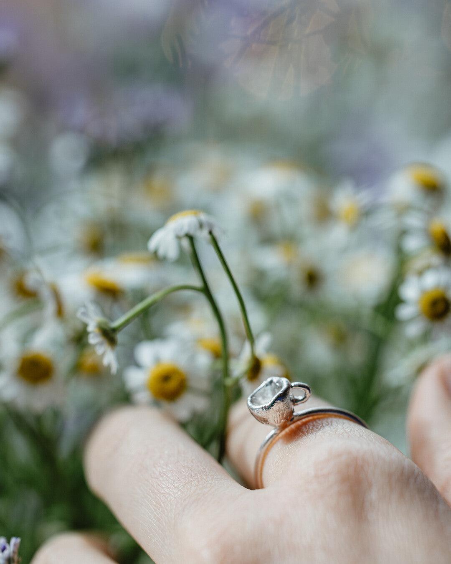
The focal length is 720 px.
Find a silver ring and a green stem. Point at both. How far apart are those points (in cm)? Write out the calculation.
Silver ring: pixel (283, 412), depth ≈ 12.8 cm
Green stem: pixel (223, 348), depth ≈ 13.6 cm
Gap across the image ≈ 1.5 cm
Depth gap = 13.6 - 12.8 = 0.8 cm
Total distance = √(gap across the image² + depth gap²) = √(1.5² + 0.8²) = 1.7 cm
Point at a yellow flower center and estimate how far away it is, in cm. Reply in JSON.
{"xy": [166, 382], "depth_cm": 15.9}
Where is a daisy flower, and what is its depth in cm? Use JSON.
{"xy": [170, 377], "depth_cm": 15.9}
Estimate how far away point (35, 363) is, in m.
0.163
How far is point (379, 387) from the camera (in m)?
0.198
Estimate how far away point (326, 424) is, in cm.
13.2
